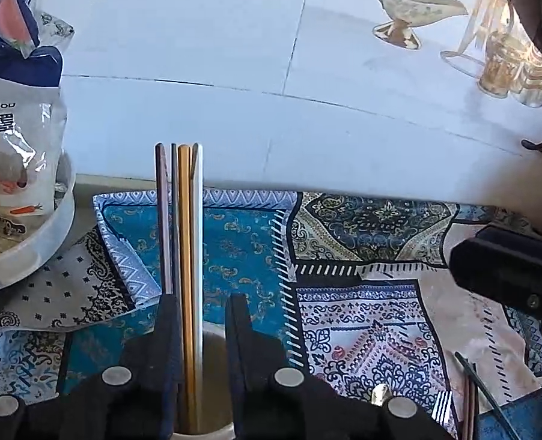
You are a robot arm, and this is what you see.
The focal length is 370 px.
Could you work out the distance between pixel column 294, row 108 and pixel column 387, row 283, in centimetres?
23.9 cm.
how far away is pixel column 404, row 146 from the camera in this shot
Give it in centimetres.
41.0 cm.
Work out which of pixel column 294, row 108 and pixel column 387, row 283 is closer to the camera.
Pixel column 294, row 108.
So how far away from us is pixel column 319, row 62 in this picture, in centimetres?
33.1 cm.
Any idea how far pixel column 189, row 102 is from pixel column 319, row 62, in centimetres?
13.4 cm.
